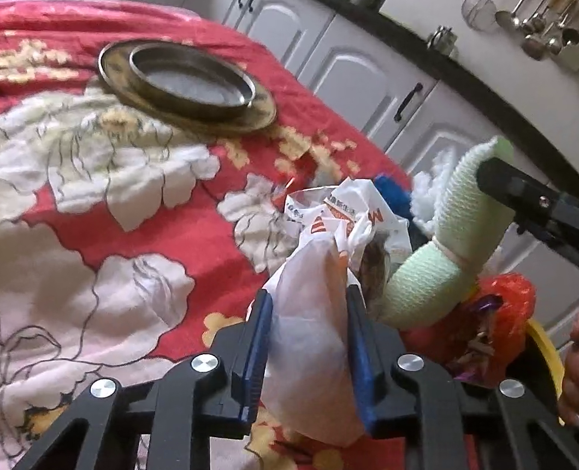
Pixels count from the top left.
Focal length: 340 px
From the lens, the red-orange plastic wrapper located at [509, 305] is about 9.2 inches away.
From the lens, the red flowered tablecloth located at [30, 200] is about 5.2 inches away.
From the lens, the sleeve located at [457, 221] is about 6.2 inches away.
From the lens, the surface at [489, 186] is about 5.5 inches away.
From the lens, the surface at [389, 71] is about 32.4 inches away.
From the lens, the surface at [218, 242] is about 7.6 inches away.
